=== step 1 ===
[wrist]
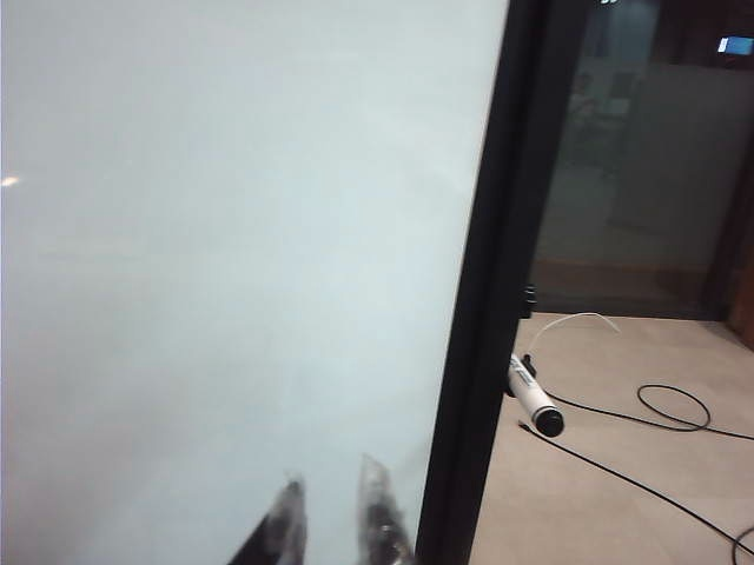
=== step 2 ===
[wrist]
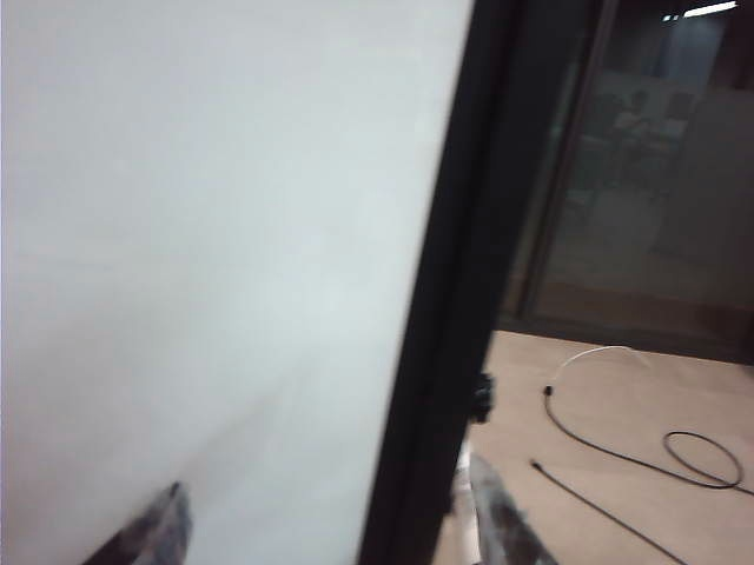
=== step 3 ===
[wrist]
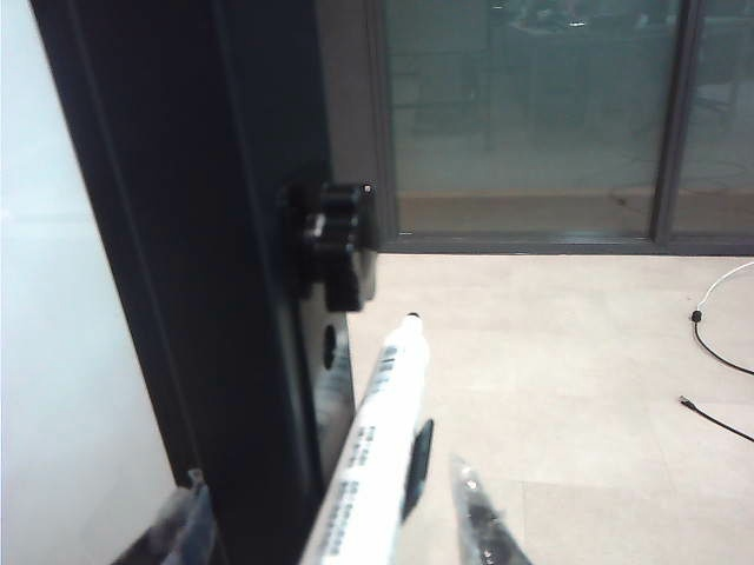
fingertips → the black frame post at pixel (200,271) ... 4.5 cm
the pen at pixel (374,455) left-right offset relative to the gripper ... 0.6 cm to the right
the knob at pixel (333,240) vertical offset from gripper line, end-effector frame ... 4.0 cm up
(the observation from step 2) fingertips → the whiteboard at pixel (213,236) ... 15.5 cm
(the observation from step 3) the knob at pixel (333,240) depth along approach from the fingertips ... 1.8 cm
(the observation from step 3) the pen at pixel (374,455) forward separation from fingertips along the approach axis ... 1.7 cm
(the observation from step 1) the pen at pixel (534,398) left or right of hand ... Right
